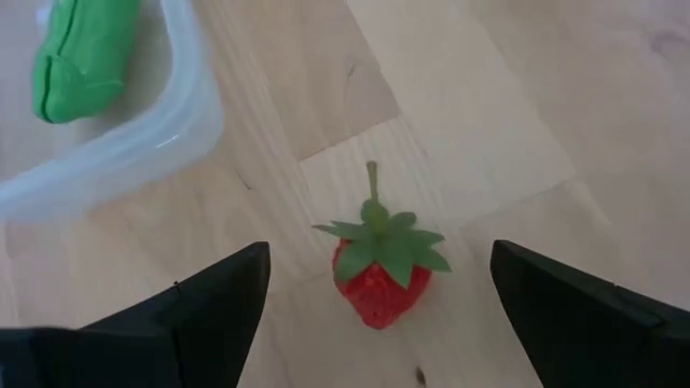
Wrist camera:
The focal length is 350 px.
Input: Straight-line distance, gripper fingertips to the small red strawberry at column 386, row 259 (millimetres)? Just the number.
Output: 8
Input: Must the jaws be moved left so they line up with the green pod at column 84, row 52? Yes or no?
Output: yes
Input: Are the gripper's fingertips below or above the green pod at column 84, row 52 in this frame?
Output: below
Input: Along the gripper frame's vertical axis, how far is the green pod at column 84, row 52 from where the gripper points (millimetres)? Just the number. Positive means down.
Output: -60
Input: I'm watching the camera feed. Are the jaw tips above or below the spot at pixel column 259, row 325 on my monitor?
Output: above
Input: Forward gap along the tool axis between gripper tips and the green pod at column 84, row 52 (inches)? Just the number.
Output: 2.2
